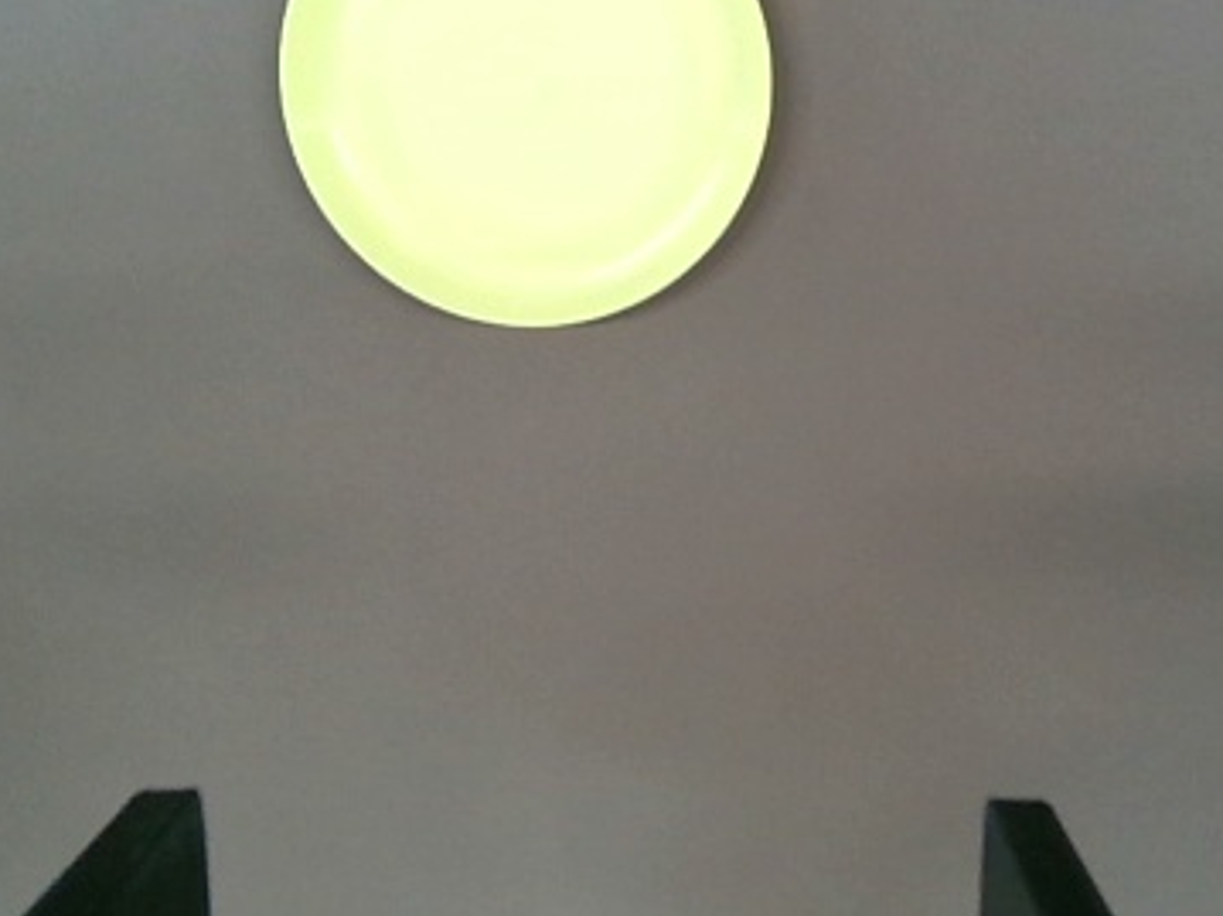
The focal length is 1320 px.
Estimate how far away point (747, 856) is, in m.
0.582
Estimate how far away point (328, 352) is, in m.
0.535
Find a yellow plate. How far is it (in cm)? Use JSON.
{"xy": [526, 49], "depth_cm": 49.9}
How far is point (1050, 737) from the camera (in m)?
0.561
